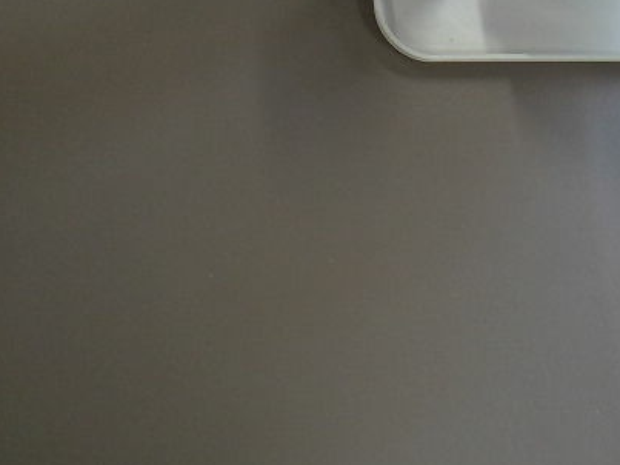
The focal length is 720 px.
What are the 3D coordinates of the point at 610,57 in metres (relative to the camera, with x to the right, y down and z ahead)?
(0.201, -0.117, 0.470)

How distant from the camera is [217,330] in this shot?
403 mm

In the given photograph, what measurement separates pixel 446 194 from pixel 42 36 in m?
0.25

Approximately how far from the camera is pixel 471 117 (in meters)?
0.45

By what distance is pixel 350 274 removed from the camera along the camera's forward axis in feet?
1.38

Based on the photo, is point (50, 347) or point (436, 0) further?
point (436, 0)

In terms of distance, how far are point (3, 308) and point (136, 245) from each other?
0.242ft

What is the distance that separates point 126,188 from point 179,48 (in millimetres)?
87

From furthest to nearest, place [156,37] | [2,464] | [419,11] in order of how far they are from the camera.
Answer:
1. [419,11]
2. [156,37]
3. [2,464]

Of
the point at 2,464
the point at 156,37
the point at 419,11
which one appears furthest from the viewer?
the point at 419,11

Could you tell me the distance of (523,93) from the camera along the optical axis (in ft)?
1.51

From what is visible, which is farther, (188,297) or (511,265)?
(511,265)

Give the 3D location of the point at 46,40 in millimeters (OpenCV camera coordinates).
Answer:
(-144, -105, 409)

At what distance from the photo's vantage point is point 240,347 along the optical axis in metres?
0.40

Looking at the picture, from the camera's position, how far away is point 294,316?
412mm

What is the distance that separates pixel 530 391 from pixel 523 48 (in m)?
0.22

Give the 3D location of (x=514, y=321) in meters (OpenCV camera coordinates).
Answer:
(0.127, 0.055, 0.437)

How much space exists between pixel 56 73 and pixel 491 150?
26.0cm

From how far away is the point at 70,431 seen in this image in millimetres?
381

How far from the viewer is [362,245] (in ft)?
1.40

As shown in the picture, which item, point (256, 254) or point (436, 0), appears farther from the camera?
point (436, 0)

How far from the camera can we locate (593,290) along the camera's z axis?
1.475 feet

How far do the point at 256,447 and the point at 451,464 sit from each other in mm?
117
